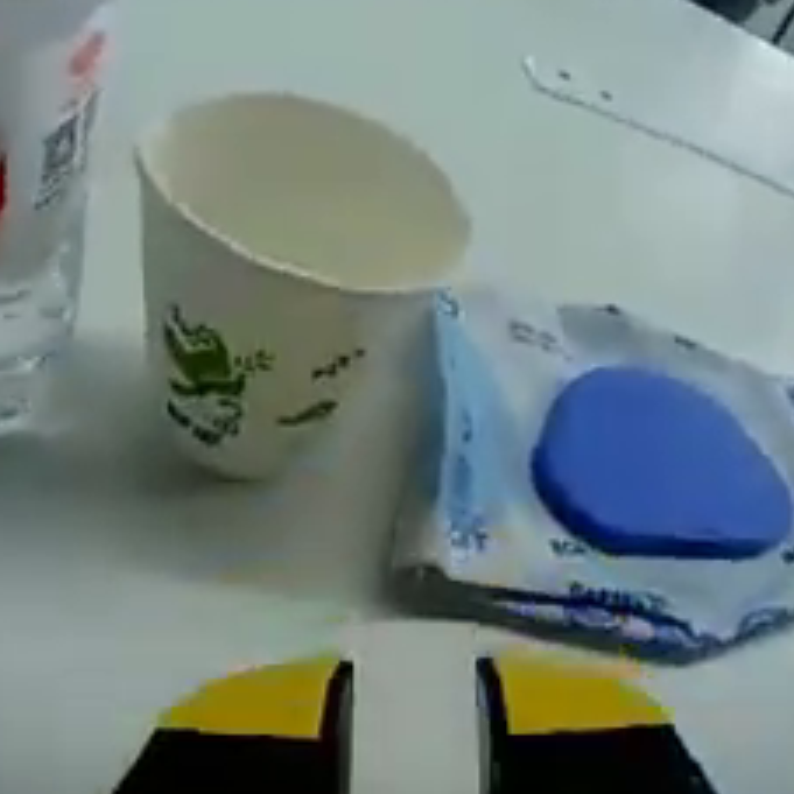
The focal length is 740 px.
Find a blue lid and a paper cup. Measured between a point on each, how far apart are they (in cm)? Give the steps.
Blue lid: at (648, 466), depth ≈ 23.5 cm
Paper cup: at (299, 222), depth ≈ 18.2 cm
Offset in the image plane ≈ 12.8 cm
Depth offset = 23.5 - 18.2 = 5.3 cm
Distance = √(offset in the image plane² + depth offset²) = √(12.8² + 5.3²) = 13.9 cm
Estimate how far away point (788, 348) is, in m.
0.356
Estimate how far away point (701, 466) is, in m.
0.244
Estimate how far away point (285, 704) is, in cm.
9.1
